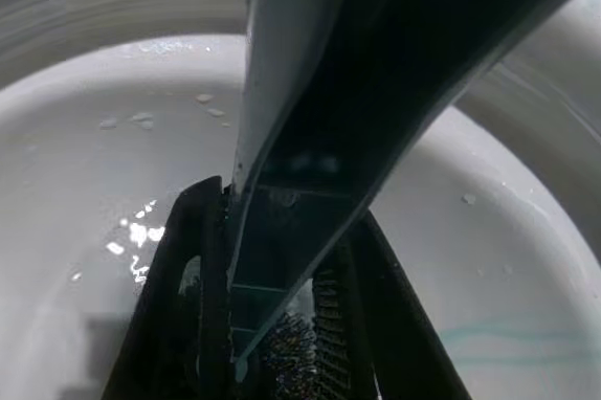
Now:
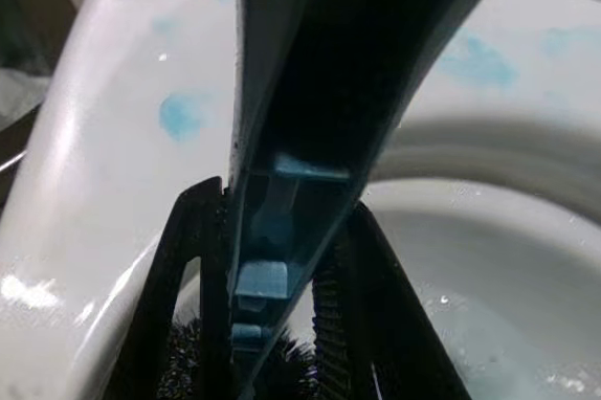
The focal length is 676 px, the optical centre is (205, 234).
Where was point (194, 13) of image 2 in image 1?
out of view
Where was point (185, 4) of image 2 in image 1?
out of view
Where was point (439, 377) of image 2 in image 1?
on the gripper
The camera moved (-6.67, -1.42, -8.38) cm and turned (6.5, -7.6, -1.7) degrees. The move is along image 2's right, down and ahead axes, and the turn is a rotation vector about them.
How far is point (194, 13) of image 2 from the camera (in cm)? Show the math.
Same point in image 1: out of view, so can't triangulate
Depth ≈ 26.4 cm
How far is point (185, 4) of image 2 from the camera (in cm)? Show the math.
Same point in image 1: out of view, so can't triangulate
Depth ≈ 26.5 cm
